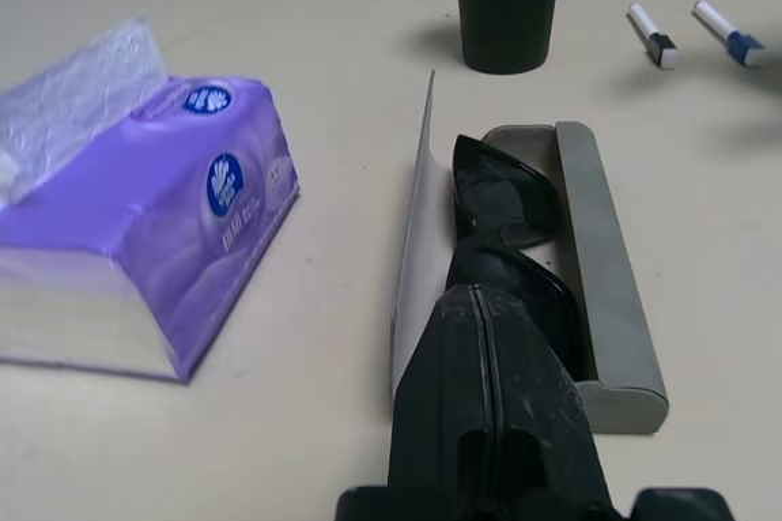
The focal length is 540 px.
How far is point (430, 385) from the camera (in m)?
0.087
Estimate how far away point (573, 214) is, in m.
0.209
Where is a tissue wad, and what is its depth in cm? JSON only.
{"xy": [131, 255], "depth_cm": 16.3}
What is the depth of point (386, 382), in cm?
19.0
